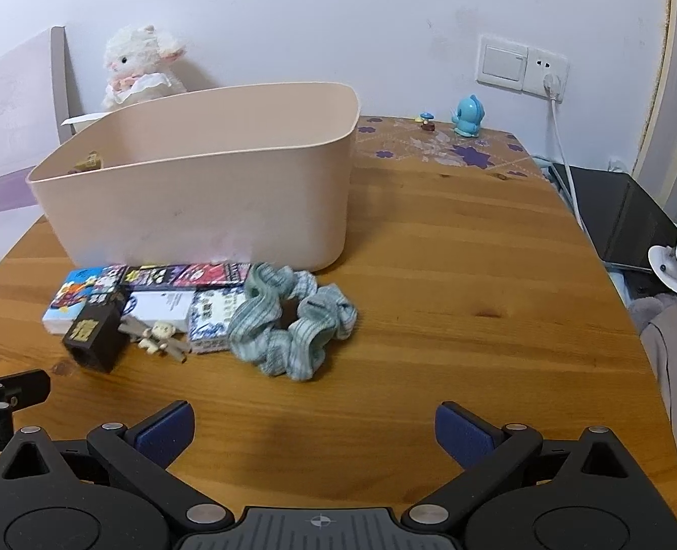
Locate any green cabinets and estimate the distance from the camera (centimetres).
not in the image

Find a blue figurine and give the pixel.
(469,116)

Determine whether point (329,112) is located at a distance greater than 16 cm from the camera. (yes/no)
yes

